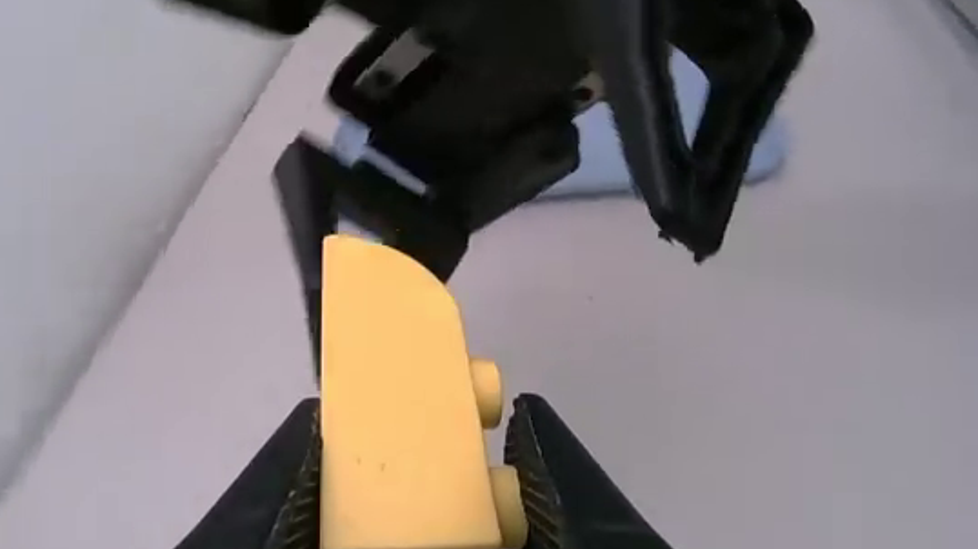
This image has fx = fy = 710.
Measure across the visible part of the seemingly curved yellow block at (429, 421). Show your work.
Physical span ≈ 2.3 cm
Edges: (322, 421), (497, 421)
Span in the image = 497 - 322 = 175 px
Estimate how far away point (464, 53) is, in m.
0.190
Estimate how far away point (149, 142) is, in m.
0.670
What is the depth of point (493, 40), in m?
0.184
